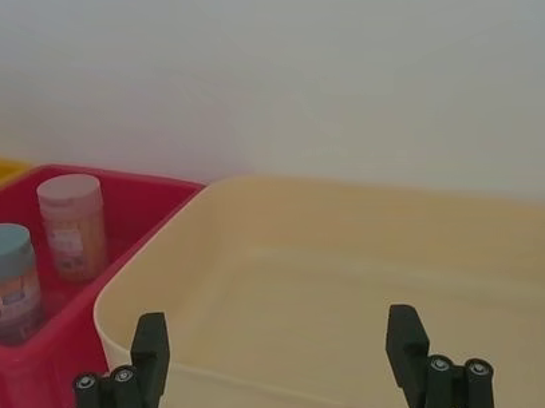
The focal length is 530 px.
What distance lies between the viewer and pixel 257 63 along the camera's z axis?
0.43m

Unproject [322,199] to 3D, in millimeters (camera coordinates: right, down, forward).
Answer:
(42, -3, 456)

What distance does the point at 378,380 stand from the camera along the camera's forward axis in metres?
0.35

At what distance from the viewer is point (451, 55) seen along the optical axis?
0.39 metres

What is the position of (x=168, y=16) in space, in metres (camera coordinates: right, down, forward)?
(-0.087, -0.156, 0.437)

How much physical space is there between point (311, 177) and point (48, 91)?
264 mm

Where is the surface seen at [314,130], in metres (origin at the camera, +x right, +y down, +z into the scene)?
(0.035, -0.062, 0.444)

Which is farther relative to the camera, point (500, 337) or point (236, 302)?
point (236, 302)

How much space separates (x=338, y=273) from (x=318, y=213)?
0.182 ft

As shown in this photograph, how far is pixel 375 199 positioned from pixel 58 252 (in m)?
0.27

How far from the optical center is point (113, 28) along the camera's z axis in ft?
1.49

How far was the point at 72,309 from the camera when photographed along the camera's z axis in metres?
0.30

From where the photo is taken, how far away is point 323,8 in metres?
0.40

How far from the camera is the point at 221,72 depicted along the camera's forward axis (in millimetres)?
445

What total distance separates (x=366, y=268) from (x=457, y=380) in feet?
1.04

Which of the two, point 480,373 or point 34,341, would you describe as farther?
point 34,341

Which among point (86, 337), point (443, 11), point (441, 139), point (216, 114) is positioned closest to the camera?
point (86, 337)

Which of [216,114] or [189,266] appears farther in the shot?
[216,114]

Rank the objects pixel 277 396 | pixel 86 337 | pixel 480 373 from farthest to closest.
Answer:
1. pixel 86 337
2. pixel 277 396
3. pixel 480 373

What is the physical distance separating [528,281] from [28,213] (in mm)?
435

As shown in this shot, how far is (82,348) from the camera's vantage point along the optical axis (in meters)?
0.30

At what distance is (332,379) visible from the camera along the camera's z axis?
1.142ft

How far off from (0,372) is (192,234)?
0.592ft
